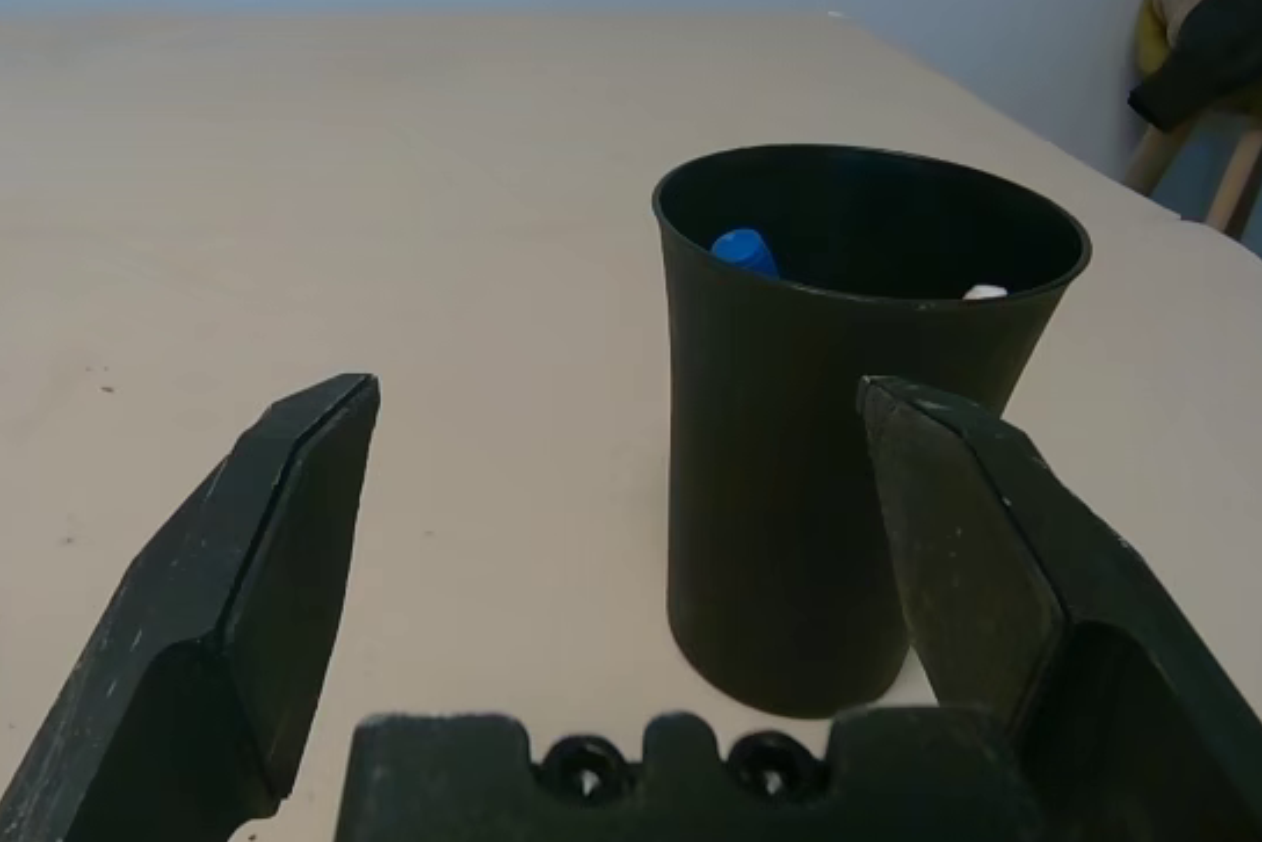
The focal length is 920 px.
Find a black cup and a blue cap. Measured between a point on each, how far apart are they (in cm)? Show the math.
Black cup: at (780, 594), depth ≈ 19.0 cm
Blue cap: at (741, 247), depth ≈ 17.4 cm
Gap in the image plane ≈ 7.2 cm
Depth gap = 19.0 − 17.4 = 1.6 cm
Straight-line distance = √(gap in the image plane² + depth gap²) = √(7.2² + 1.6²) = 7.4 cm
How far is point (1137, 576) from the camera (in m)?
0.081
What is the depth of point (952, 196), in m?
0.198
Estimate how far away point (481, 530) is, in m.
0.265
